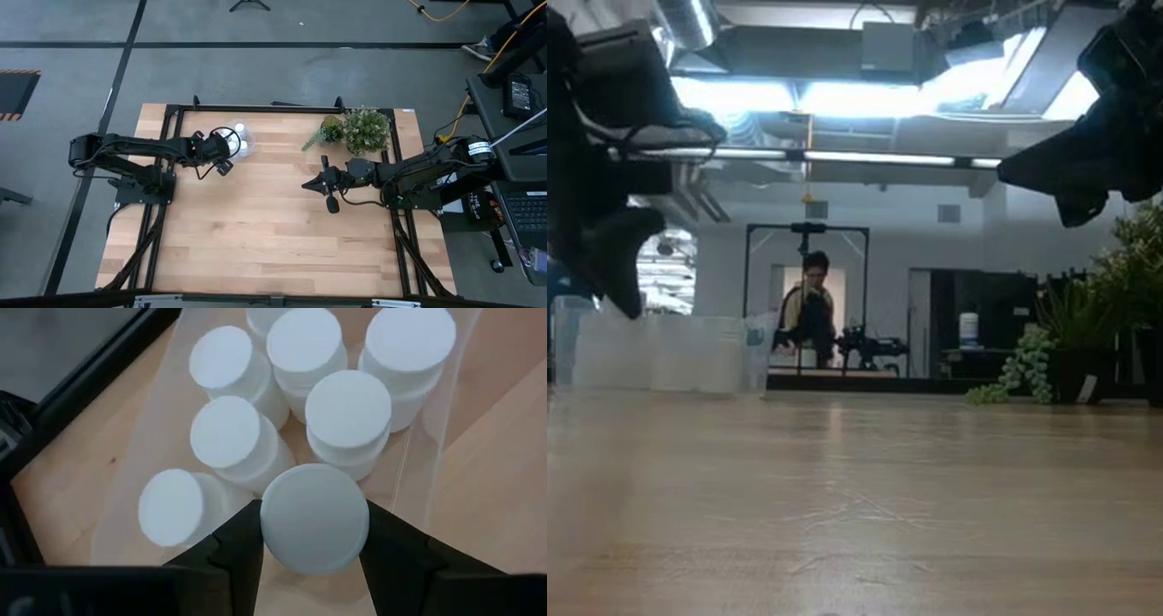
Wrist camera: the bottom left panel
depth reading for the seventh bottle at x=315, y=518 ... 3.5 inches
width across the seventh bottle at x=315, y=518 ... 1.4 inches
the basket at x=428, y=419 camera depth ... 7.1 inches
